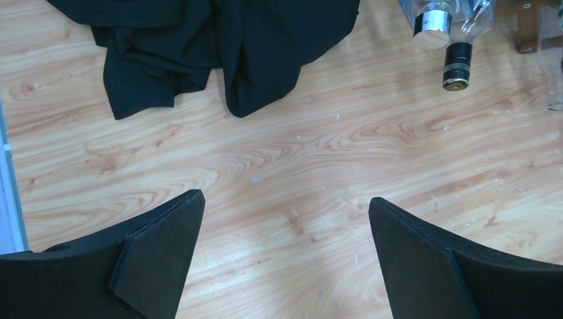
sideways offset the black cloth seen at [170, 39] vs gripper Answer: left: 14.1 centimetres
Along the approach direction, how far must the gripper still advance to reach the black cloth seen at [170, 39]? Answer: ~24.4 centimetres
